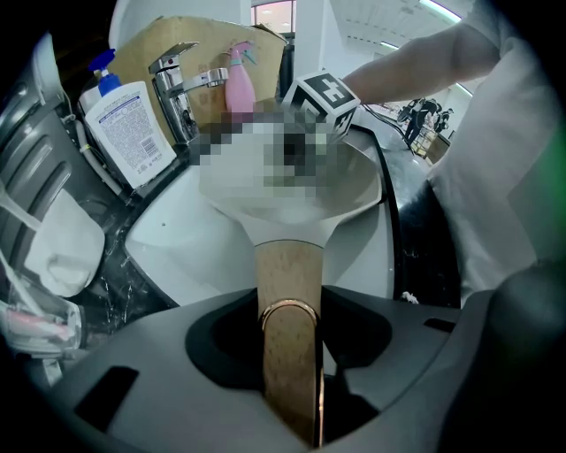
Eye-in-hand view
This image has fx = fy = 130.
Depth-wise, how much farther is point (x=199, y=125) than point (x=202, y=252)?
111mm

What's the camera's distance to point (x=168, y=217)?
176mm

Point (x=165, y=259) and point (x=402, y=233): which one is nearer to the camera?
point (x=402, y=233)

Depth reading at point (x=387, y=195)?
153mm

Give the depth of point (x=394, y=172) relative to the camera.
160mm

